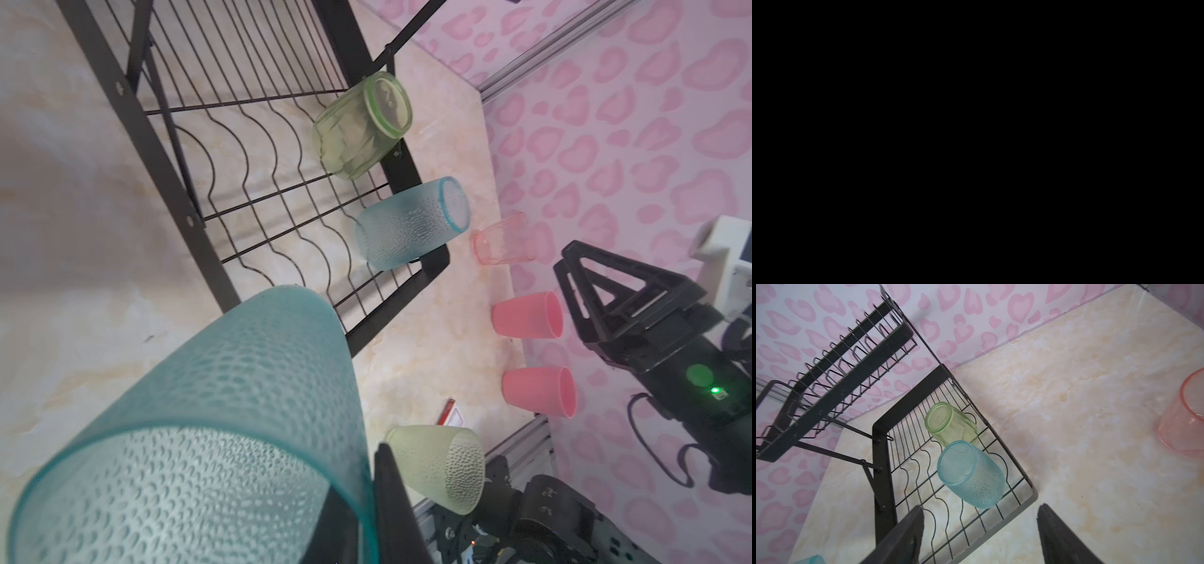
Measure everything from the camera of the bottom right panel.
left/right shift for the yellow-green cup @ (949, 424):
left 2.1 in
gap fingertips the frosted teal cup @ (971, 475):
3.8 in
remaining gripper advance to the yellow-green cup @ (949, 424):
7.5 in
